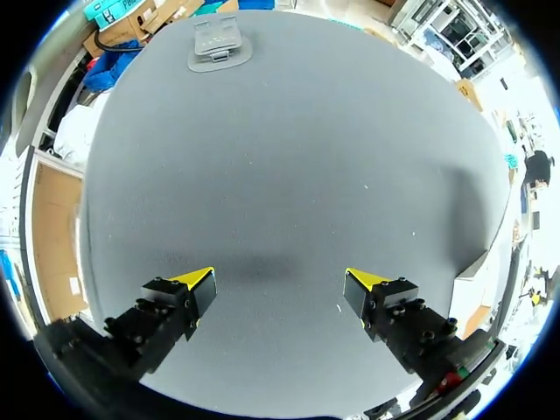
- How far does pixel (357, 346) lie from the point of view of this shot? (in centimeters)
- Around 14.2 centimeters.
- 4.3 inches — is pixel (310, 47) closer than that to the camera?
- No.
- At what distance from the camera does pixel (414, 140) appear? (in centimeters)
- Close to 18.2 centimeters.
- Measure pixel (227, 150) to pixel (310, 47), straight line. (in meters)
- ~0.191 meters
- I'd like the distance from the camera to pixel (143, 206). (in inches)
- I'd say 5.3 inches.
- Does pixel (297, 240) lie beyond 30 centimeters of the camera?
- No.
